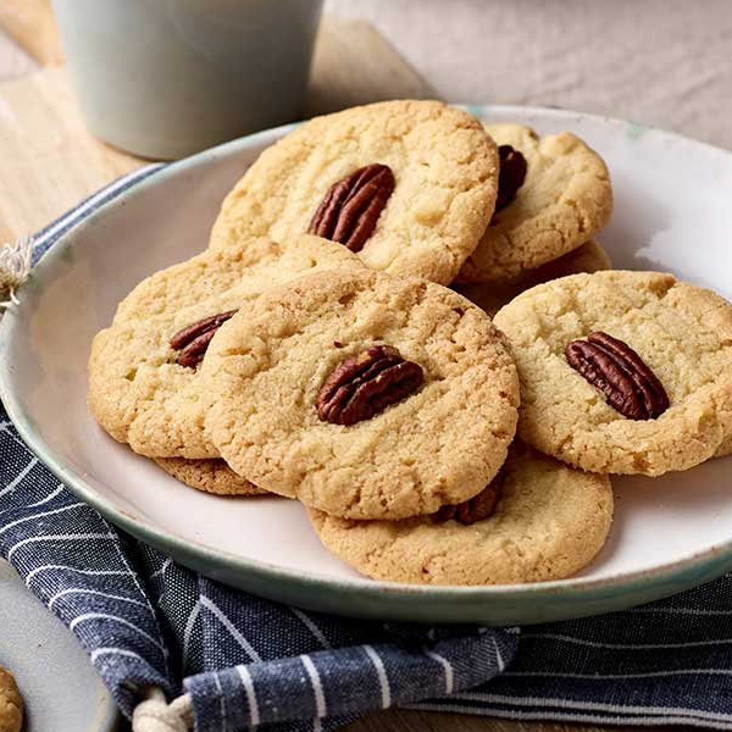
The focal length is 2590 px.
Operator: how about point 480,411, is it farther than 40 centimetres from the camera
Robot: yes
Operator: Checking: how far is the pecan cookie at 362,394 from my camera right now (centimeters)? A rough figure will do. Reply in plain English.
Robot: Roughly 59 centimetres from the viewpoint.
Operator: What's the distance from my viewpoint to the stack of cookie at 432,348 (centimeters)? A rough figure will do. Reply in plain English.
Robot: Somewhere near 60 centimetres.
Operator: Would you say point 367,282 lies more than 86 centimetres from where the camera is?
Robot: no
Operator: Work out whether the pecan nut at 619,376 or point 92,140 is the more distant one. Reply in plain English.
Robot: Point 92,140 is the more distant one.
